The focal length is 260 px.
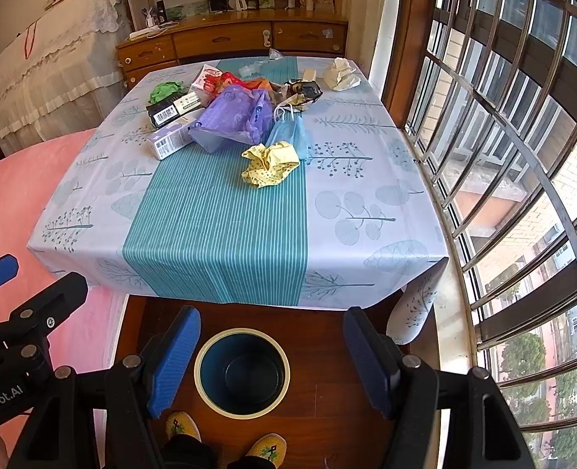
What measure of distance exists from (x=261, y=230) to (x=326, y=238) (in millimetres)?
75

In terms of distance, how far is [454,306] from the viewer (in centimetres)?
59.2

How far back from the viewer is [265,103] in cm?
37.9

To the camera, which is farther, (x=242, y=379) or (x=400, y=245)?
(x=242, y=379)

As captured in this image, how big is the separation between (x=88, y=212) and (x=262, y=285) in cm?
29.4

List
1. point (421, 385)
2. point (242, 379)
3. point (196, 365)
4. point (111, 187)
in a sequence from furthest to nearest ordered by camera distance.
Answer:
1. point (242, 379)
2. point (196, 365)
3. point (111, 187)
4. point (421, 385)

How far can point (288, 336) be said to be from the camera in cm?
84.6

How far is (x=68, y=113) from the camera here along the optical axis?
1.05 metres

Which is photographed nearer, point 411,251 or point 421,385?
point 421,385

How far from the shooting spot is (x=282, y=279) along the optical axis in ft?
1.02

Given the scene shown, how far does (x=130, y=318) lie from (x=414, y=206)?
77.7 centimetres

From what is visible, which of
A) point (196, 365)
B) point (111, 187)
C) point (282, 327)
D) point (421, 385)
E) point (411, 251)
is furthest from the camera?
point (282, 327)

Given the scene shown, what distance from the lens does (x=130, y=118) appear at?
46.4 cm

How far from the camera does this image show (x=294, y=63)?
0.60 metres

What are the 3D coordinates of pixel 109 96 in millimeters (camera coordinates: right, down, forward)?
(-1023, -817, 1071)

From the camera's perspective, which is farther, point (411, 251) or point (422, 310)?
point (422, 310)

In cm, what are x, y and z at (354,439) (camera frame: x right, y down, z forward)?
(23.5, 68.0, 64.2)

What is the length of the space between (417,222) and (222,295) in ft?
0.95

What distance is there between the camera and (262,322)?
870 millimetres

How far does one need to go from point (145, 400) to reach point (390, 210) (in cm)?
32.4

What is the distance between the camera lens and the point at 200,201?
32.2cm

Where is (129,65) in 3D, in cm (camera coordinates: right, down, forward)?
(-84.7, -93.2, 98.4)

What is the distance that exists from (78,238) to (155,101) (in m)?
0.35
